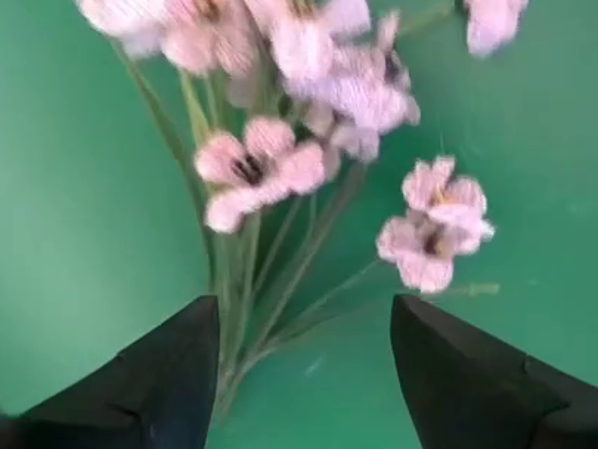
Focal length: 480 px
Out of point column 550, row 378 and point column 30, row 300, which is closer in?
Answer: Point column 550, row 378, by the look of it.
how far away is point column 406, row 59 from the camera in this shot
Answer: Roughly 0.171 metres from the viewpoint.
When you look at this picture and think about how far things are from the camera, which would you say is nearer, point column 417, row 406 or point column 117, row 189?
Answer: Point column 417, row 406 sits closer.
